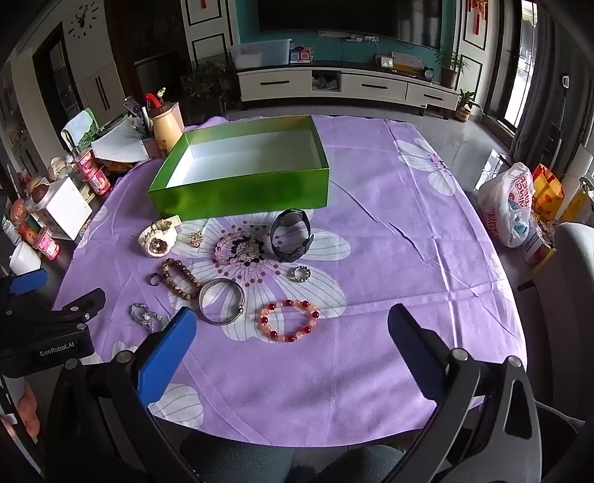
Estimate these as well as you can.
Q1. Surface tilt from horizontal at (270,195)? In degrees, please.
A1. About 88 deg

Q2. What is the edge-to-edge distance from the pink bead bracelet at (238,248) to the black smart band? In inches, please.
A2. About 0.6 in

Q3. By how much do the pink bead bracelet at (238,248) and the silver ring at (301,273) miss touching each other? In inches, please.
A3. About 1.7 in

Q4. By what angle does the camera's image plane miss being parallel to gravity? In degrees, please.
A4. About 52 deg

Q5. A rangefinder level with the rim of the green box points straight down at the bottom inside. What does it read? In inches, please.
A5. About 2.7 in

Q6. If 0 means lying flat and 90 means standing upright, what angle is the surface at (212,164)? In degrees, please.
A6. About 1 deg

